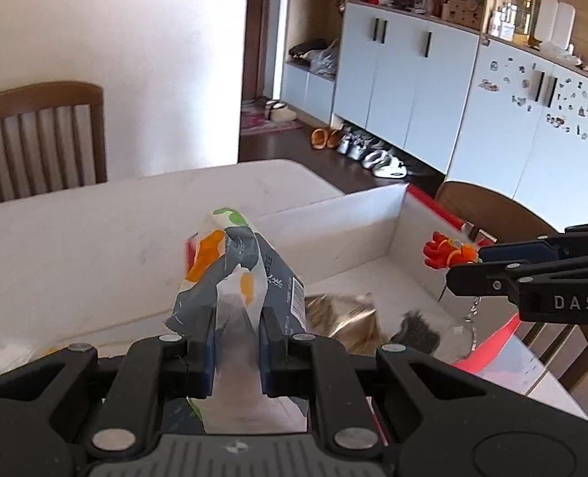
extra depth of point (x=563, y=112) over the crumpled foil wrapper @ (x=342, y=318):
113 cm
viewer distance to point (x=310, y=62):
285 cm
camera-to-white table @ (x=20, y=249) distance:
45 cm
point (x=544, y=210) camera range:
174 cm
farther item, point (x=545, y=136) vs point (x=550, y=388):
Point (x=545, y=136)
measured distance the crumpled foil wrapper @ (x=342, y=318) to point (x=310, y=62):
282 cm
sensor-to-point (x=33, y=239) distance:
47 cm
